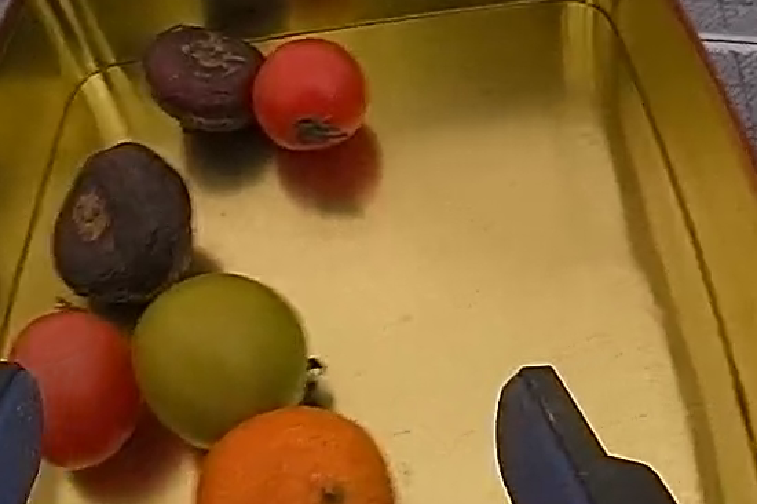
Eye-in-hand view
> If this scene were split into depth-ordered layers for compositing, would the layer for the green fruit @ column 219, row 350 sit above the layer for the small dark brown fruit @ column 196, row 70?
Yes
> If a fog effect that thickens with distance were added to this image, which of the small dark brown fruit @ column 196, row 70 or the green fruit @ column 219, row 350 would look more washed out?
The small dark brown fruit
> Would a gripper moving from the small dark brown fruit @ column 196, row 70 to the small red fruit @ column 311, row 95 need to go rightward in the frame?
Yes
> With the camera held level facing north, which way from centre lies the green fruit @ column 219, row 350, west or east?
West
